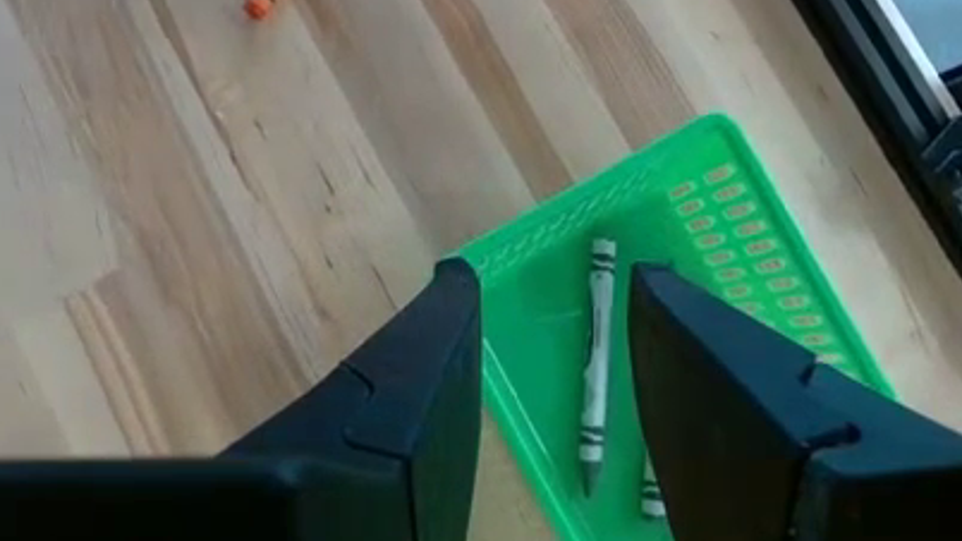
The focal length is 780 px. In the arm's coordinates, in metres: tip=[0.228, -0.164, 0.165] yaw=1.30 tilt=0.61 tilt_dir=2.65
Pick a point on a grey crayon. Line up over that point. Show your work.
Grey crayon: at (597, 357)
Going straight down, the gripper lands at: (448, 326)
Error right in the image ≈ 0.054 m
Error up in the image ≈ -0.011 m
Image right, in the arm's axes = (cos(yaw), sin(yaw)) = (cos(1.30), sin(1.30)) = (0.267, 0.964)
Image up, in the arm's axes = (-sin(yaw), cos(yaw)) = (-0.964, 0.267)
Move = error right * image right + error up * image up = 0.054 * (0.267, 0.964) + (-0.011) * (-0.964, 0.267) = (0.025, 0.049) m
Target = tip + move = (0.228, -0.164) + (0.025, 0.049) = (0.253, -0.115) m
Distance to move = sqrt(0.025^2 + 0.049^2) = 0.055 m
Lined up before moving (within 0.02 m)? 0.055 >= 0.02, so no
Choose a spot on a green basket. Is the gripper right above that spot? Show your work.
Green basket: at (695, 240)
Going straight down, the gripper lands at: (448, 326)
Error right in the image ≈ 0.093 m
Error up in the image ≈ 0.032 m
Image right, in the arm's axes = (cos(yaw), sin(yaw)) = (cos(1.30), sin(1.30)) = (0.267, 0.964)
Image up, in the arm's axes = (-sin(yaw), cos(yaw)) = (-0.964, 0.267)
Move = error right * image right + error up * image up = 0.093 * (0.267, 0.964) + 0.032 * (-0.964, 0.267) = (-0.006, 0.098) m
Target = tip + move = (0.228, -0.164) + (-0.006, 0.098) = (0.222, -0.066) m
Distance to move = sqrt((-0.006)^2 + 0.098^2) = 0.098 m
Lined up (within 0.02 m)? 0.098 >= 0.02, so no
